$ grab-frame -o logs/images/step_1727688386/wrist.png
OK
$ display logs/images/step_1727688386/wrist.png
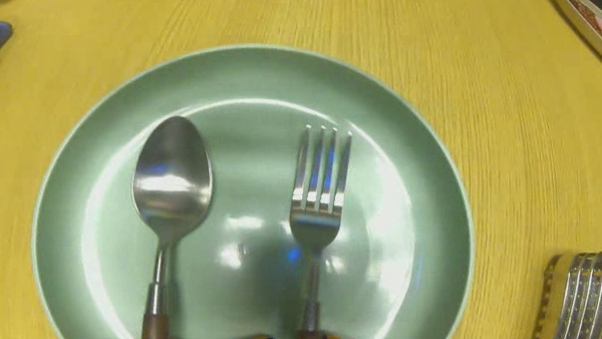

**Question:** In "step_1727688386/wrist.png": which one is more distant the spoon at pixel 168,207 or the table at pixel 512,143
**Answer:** table

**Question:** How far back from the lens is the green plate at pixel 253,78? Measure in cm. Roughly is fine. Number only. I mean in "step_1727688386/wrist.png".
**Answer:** 16

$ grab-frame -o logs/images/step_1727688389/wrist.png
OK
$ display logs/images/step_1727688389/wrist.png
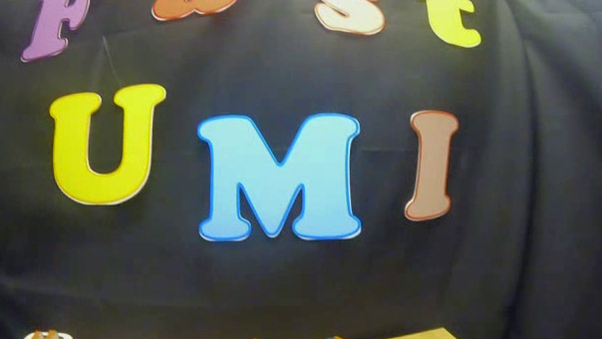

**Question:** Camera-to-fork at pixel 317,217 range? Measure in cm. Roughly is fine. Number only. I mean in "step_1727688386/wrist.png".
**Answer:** 15

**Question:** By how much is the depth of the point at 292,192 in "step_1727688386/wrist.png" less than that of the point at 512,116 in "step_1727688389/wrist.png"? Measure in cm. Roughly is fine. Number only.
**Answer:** 58

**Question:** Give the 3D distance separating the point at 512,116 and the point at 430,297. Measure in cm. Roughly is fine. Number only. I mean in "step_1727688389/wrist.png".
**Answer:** 61

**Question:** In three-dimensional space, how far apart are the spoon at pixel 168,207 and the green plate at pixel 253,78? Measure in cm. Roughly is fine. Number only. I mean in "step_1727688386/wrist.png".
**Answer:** 8

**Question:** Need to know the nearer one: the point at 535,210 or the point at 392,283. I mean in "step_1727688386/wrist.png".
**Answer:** point at 392,283

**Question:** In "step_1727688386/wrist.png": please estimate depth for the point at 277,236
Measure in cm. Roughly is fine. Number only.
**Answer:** 15

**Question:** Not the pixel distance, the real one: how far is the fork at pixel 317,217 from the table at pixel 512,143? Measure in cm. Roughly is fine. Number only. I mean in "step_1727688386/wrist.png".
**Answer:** 16

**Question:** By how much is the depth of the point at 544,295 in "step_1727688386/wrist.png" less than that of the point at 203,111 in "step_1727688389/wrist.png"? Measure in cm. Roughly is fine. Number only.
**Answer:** 44

